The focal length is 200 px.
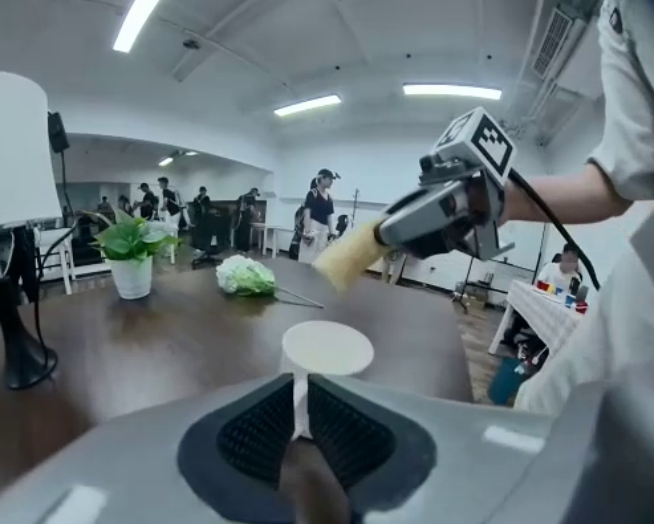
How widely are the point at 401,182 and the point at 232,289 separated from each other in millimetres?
3942

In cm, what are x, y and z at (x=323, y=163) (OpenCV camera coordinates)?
(-4.9, -217.5, 424.2)

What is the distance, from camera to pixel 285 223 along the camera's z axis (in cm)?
485.6

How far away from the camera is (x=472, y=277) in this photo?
3.324 metres

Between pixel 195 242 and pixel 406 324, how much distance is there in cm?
322.1

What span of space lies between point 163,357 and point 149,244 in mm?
277

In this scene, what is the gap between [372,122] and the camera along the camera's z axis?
368.2 centimetres

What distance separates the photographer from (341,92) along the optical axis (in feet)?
9.790

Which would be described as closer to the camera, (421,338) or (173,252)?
(421,338)

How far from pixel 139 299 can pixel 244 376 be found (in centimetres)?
35.6

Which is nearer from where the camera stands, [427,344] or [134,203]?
[427,344]

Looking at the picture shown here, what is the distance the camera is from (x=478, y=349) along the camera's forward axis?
1.747 meters

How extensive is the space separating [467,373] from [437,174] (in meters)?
0.307

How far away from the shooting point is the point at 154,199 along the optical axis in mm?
3492

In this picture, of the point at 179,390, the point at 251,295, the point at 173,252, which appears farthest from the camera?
the point at 173,252

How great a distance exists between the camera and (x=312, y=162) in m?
4.350

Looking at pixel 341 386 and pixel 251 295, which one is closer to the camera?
pixel 341 386

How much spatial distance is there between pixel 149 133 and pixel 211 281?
370.9cm

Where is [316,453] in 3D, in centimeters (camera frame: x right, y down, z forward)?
(-0.4, 17.2, 13.8)

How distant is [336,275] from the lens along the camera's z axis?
0.178 metres

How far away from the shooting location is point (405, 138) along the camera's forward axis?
3.499 metres

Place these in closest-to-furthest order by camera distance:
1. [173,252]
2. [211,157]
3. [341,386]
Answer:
[341,386] → [173,252] → [211,157]

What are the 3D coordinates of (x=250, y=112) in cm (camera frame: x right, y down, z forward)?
(-156.2, -331.5, 363.3)
